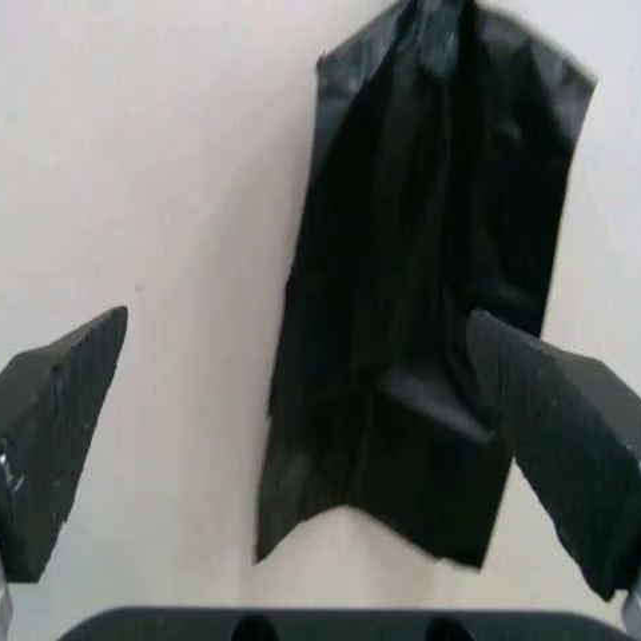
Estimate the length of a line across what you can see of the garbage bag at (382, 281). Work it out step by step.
Physical size ≈ 24.7 cm
Endpoints: (292, 268), (543, 305)
Apparent size = √((543 − 292)² + (305 − 268)²) = 254 px
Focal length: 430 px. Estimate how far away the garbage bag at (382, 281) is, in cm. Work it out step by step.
Distance = focal length × physical size / apparent size = 430 × 24.7 / 254 = 41.8 cm
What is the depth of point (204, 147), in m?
0.44
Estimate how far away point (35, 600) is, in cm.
50.4
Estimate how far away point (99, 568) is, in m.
0.51
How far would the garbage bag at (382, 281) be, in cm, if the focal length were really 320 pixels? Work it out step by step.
Distance = focal length × physical size / apparent size = 320 × 24.7 / 254 = 31.1 cm
